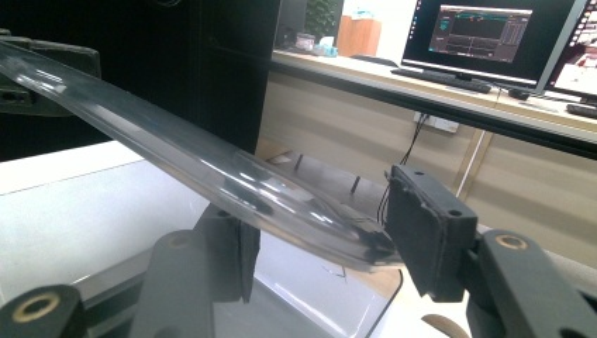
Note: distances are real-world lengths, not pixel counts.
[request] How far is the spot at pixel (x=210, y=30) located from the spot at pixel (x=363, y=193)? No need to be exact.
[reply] Approximately 122 centimetres.
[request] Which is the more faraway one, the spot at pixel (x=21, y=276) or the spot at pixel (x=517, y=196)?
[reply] The spot at pixel (x=517, y=196) is the more distant one.
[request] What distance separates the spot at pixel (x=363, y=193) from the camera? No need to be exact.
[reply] I'd estimate 187 centimetres.
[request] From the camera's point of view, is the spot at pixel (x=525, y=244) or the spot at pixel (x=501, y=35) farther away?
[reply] It would be the spot at pixel (x=501, y=35).
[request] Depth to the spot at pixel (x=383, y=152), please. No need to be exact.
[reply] Approximately 141 centimetres.
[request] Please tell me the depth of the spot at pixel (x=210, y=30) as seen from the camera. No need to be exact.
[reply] The depth is 129 centimetres.
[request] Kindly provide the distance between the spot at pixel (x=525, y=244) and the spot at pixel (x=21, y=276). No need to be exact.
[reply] Best guess: 30 centimetres.
